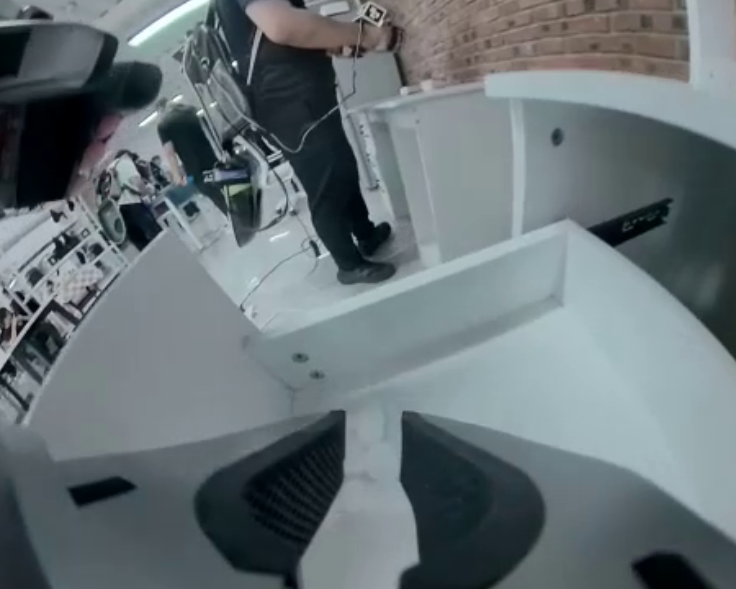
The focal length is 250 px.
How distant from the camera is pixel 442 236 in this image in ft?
2.720

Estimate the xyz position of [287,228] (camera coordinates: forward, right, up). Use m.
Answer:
(2.172, -0.742, 0.605)

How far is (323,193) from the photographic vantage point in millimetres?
949

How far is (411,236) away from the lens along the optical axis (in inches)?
58.28

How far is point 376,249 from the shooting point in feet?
4.873

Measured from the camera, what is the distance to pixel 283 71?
62.6 cm

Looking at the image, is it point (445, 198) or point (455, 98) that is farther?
point (445, 198)

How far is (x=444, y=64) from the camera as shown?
1.085m

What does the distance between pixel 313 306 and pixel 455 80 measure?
1.493 metres

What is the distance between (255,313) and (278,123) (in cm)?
104.2

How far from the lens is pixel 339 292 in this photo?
1314mm

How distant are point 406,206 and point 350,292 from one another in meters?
0.737

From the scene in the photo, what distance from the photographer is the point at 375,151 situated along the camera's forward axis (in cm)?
132.0

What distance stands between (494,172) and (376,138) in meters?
0.824

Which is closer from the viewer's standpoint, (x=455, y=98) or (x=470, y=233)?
(x=455, y=98)

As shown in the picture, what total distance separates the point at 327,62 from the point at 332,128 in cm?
24.7

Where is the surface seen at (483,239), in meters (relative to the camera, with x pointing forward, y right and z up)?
(0.869, 0.434, 0.207)

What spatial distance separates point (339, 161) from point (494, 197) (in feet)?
1.916

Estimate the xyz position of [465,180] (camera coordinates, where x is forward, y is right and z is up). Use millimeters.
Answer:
(707, 305, 359)

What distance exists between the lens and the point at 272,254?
1.883 meters
